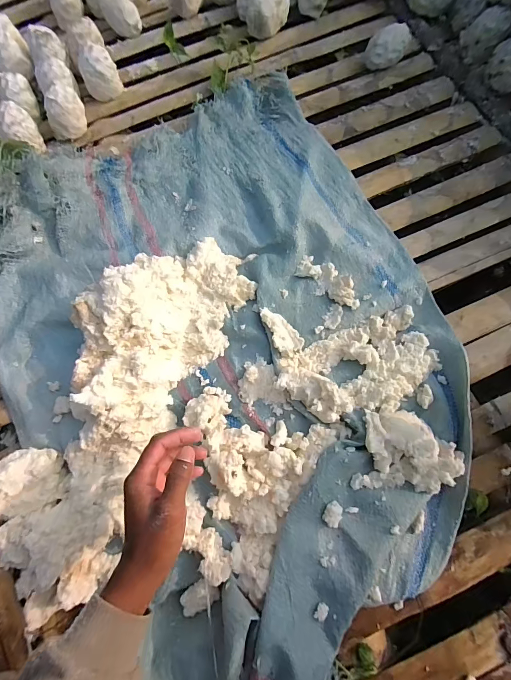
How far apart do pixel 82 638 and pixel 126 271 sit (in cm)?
39.2

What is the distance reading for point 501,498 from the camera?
1.488ft

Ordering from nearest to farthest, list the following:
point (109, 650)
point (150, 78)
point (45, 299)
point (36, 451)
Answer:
1. point (109, 650)
2. point (36, 451)
3. point (45, 299)
4. point (150, 78)

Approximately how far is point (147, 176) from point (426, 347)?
0.539m

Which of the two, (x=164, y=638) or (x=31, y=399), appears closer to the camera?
(x=164, y=638)

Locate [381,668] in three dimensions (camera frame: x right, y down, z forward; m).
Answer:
(0.153, 0.400, 0.413)

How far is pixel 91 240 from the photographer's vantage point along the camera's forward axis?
22.29 inches

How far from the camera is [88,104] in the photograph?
67.1 centimetres

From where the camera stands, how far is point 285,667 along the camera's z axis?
358 millimetres

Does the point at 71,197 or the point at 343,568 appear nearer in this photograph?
the point at 343,568

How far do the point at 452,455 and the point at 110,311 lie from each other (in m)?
0.485

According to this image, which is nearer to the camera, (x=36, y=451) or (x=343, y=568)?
(x=343, y=568)

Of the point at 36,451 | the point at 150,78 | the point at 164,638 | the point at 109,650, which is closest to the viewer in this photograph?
the point at 109,650

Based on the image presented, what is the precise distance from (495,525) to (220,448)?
36.4cm

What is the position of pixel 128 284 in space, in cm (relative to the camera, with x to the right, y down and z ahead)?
(-17.2, -7.5, 46.2)

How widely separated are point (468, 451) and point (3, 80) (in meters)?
0.962

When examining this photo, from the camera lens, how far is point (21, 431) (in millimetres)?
495

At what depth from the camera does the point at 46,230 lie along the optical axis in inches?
22.31

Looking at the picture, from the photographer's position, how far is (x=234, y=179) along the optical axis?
59.3 centimetres

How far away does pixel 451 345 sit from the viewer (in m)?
0.468

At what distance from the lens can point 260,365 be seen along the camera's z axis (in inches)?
19.96

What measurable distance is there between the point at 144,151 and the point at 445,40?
61.9 centimetres

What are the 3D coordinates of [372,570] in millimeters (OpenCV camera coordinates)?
(139, 274, 404)
